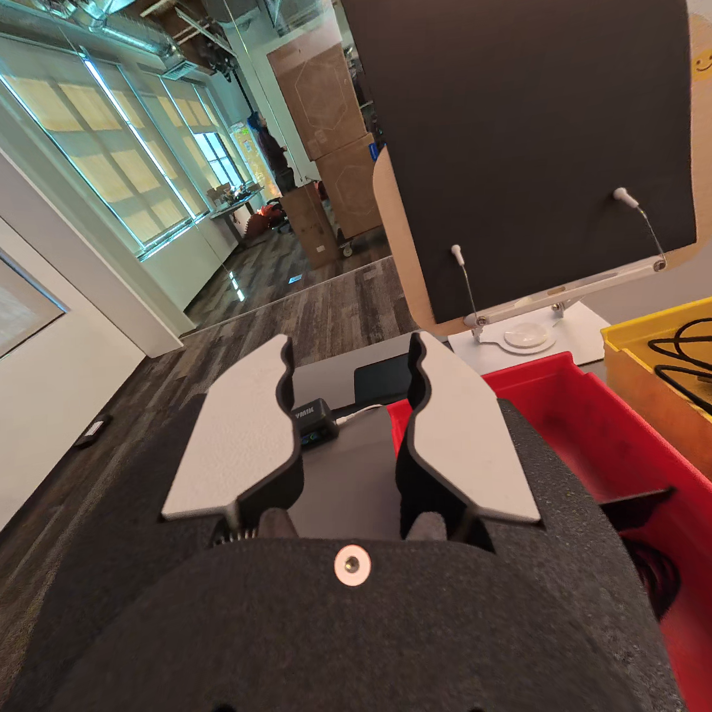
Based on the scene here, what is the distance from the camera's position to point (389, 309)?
211.8 cm

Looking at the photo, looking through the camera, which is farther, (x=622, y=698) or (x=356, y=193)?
(x=356, y=193)

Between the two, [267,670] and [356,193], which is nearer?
[267,670]

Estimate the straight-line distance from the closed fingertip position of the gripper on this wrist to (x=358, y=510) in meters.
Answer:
0.320

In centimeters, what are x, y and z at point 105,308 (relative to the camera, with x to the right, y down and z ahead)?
(-231.8, -44.0, 276.0)

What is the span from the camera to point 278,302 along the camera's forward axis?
302.7 cm

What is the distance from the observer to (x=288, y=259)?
4.079 m

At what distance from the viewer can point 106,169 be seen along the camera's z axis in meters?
3.445

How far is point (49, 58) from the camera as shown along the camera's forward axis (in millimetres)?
3166

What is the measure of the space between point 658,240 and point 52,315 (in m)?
3.524

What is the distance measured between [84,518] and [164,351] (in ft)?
5.826

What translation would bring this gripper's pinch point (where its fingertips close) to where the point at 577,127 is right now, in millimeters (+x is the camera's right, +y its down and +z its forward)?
(230, -227, 165)

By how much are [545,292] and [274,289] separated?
3.269m

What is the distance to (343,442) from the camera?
1.559 ft

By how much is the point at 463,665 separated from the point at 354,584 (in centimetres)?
1.8

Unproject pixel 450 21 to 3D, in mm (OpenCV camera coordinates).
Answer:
(98, -347, 310)

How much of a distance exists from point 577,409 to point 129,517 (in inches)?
15.75

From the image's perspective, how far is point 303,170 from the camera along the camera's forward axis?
4649mm

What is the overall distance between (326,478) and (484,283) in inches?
13.46

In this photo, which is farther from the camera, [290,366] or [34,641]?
[290,366]

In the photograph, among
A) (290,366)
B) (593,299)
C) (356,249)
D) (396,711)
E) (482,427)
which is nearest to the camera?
(396,711)

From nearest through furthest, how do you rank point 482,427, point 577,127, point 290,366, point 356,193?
point 482,427, point 290,366, point 577,127, point 356,193

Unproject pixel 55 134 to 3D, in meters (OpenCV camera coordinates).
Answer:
(-3.001, -2.212, 2.982)

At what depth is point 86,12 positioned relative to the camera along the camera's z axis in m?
2.783

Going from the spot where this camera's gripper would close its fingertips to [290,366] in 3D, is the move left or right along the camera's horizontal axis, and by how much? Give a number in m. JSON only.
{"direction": "left", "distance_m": 0.022}

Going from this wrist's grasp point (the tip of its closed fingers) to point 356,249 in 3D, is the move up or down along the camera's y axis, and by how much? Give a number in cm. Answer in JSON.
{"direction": "up", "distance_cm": 117.4}

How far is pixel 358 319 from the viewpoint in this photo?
2169mm
